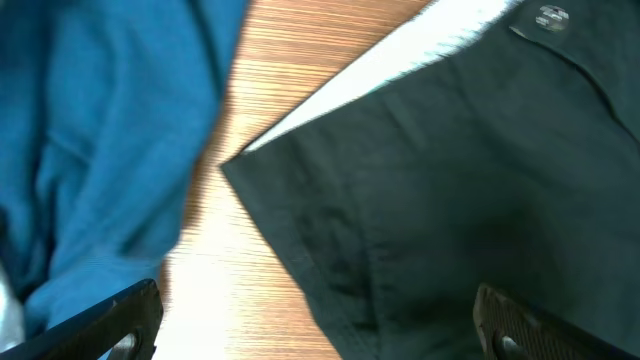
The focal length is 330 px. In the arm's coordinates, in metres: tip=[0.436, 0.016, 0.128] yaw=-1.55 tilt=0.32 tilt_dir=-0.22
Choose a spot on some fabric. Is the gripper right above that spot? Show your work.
Fabric: pixel (454, 185)
Going straight down, the gripper lands at: (304, 204)
Gap right in the image ≈ 0.106 m
Gap up in the image ≈ 0.012 m
Image right, in the arm's axes = (cos(yaw), sin(yaw)) = (cos(-1.55), sin(-1.55)) = (0.021, -1.000)
Image up, in the arm's axes = (-sin(yaw), cos(yaw)) = (1.000, 0.021)
Move = gap right · image right + gap up · image up = 0.106 · (0.021, -1.000) + 0.012 · (1.000, 0.021) = (0.014, -0.106) m
Target = tip + move = (0.436, 0.016) + (0.014, -0.106) = (0.450, -0.090) m
Length of the move = √(0.014² + (-0.106)²) = 0.107 m
Lined up (within 0.02 m)? 0.107 ≥ 0.02, so no
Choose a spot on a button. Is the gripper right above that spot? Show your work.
Button: pixel (552, 19)
Going straight down, the gripper lands at: (304, 204)
Gap right in the image ≈ 0.166 m
Gap up in the image ≈ 0.125 m
Image right, in the arm's axes = (cos(yaw), sin(yaw)) = (cos(-1.55), sin(-1.55)) = (0.021, -1.000)
Image up, in the arm's axes = (-sin(yaw), cos(yaw)) = (1.000, 0.021)
Move = gap right · image right + gap up · image up = 0.166 · (0.021, -1.000) + 0.125 · (1.000, 0.021) = (0.128, -0.163) m
Target = tip + move = (0.436, 0.016) + (0.128, -0.163) = (0.564, -0.147) m
Length of the move = √(0.128² + (-0.163)²) = 0.207 m
Lined up (within 0.02 m)? 0.207 ≥ 0.02, so no
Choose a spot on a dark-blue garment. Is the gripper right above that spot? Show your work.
Dark-blue garment: pixel (116, 64)
Going straight down, the gripper lands at: (304, 204)
Gap right in the image ≈ -0.111 m
Gap up in the image ≈ 0.087 m
Image right, in the arm's axes = (cos(yaw), sin(yaw)) = (cos(-1.55), sin(-1.55)) = (0.021, -1.000)
Image up, in the arm's axes = (-sin(yaw), cos(yaw)) = (1.000, 0.021)
Move = gap right · image right + gap up · image up = -0.111 · (0.021, -1.000) + 0.087 · (1.000, 0.021) = (0.085, 0.113) m
Target = tip + move = (0.436, 0.016) + (0.085, 0.113) = (0.521, 0.129) m
Length of the move = √(0.085² + 0.113²) = 0.141 m
Lined up (within 0.02 m)? 0.141 ≥ 0.02, so no
